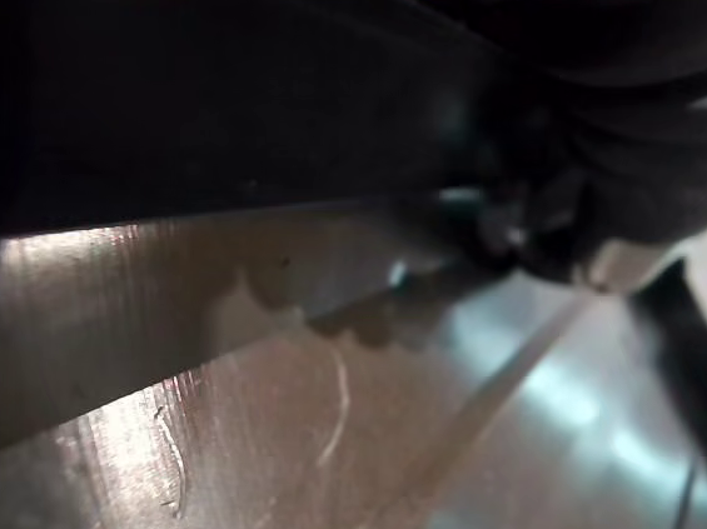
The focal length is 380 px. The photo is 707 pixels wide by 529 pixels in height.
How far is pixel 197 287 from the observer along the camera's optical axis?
0.305 feet

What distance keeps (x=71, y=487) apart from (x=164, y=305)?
44 mm

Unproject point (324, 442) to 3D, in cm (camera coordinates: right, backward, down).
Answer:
(-0.6, -7.9, 3.8)

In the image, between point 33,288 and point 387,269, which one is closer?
point 33,288

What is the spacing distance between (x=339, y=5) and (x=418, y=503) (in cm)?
8.1

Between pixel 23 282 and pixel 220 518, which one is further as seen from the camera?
pixel 220 518

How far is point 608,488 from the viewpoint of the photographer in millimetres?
116

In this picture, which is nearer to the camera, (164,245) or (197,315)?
(164,245)

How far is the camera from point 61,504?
0.269ft

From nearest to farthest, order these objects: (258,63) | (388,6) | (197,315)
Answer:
(388,6), (258,63), (197,315)

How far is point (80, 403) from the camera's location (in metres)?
0.09

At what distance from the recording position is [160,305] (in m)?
0.09

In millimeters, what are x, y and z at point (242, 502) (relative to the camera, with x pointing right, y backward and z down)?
(-22, -73, 46)

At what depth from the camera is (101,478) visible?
3.40 inches

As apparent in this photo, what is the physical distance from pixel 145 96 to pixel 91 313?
1.44 inches

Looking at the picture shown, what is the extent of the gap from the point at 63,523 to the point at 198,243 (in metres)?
0.07

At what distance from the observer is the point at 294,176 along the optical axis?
2.53 inches

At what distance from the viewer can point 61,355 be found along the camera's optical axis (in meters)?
0.09

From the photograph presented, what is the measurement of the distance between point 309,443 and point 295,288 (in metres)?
0.05

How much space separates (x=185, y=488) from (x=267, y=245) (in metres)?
0.06

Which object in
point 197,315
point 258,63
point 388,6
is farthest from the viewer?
point 197,315

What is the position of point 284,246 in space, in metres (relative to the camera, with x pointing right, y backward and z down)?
(-0.020, -0.115, -0.005)

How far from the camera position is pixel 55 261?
0.05 meters
